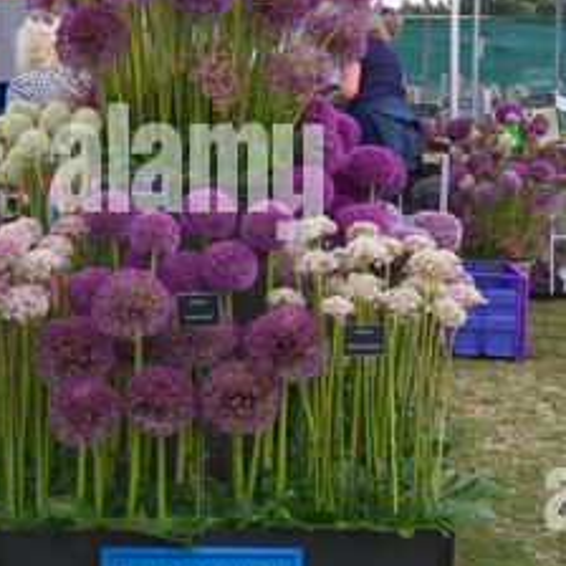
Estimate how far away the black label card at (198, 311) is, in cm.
210.7
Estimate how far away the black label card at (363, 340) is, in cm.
218.8
